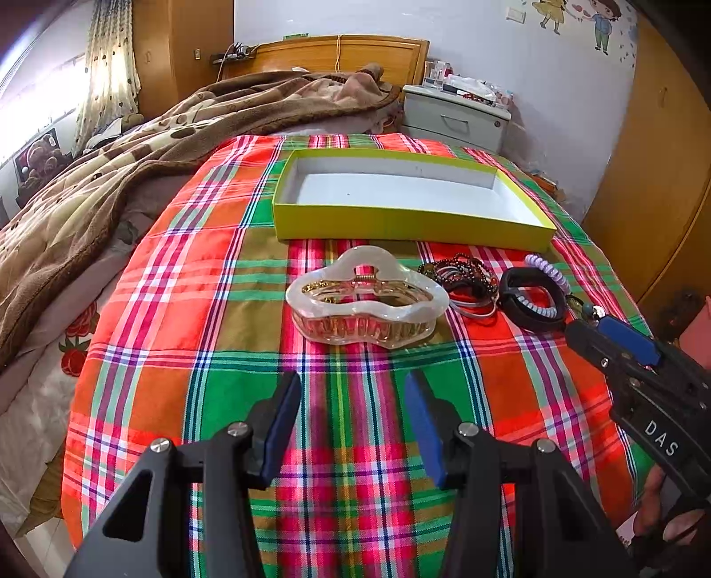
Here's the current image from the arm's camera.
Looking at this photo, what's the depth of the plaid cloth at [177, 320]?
Seen from the camera, the plaid cloth at [177, 320] lies at a depth of 0.164 m.
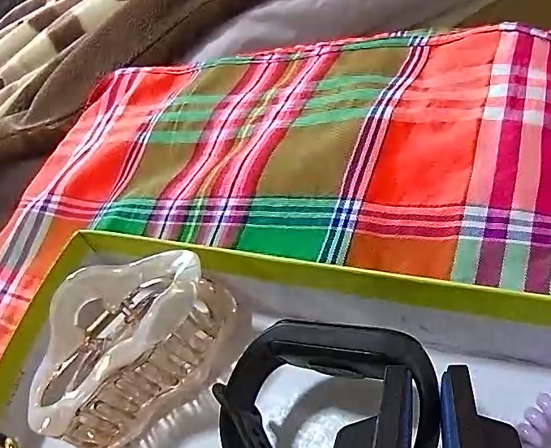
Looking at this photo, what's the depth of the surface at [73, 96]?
Seen from the camera, the surface at [73, 96] lies at a depth of 0.472 m.
